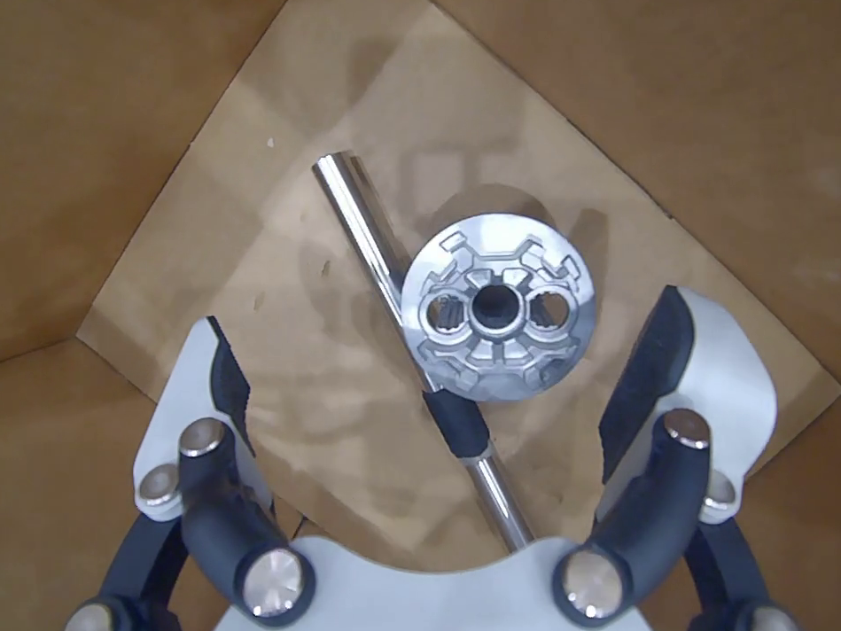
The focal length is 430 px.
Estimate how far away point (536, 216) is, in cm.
17.5
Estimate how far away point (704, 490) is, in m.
0.065
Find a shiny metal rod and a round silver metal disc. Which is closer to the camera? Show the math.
Shiny metal rod: at (365, 229), depth ≈ 16.6 cm
Round silver metal disc: at (502, 314), depth ≈ 11.9 cm
Comparison: 11.9 < 16.6
Answer: round silver metal disc
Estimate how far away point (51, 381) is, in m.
0.172
